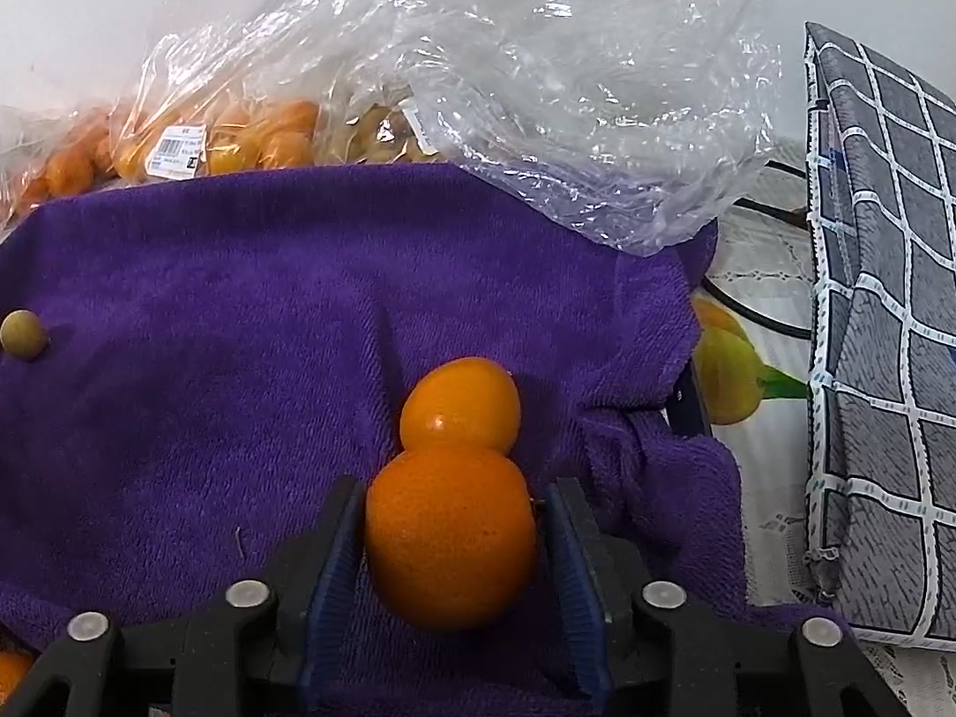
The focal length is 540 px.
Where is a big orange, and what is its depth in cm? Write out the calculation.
Position in the image: (451, 534)
Edge pixels: (364, 537), (535, 537)
Size in pixels = 535 − 364 = 171 px
True size ≈ 3.3 cm
Distance = focal length × true size / size in pixels = 540 × 3.3 / 171 = 10.4 cm
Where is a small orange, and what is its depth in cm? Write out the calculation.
Position in the image: (466, 399)
Edge pixels: (405, 401), (520, 406)
Size in pixels = √((520 − 405)² + (406 − 401)²) = 115 px
True size ≈ 3.0 cm
Distance = focal length × true size / size in pixels = 540 × 3.0 / 115 = 14.1 cm
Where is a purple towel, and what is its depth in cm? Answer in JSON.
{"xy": [246, 332], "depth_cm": 20.2}
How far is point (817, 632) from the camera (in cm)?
6.1
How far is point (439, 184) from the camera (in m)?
0.221
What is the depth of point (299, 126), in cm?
29.9
